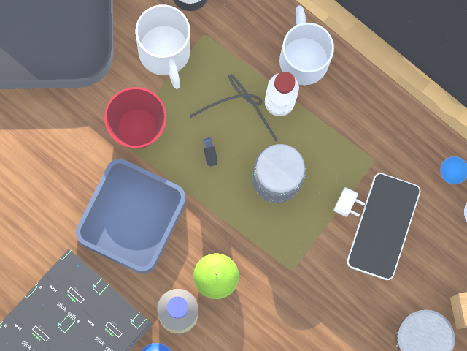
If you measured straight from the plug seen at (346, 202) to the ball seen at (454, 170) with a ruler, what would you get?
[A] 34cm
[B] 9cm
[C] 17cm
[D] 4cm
[C]
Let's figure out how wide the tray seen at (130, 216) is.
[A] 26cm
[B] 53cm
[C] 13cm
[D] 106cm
[C]
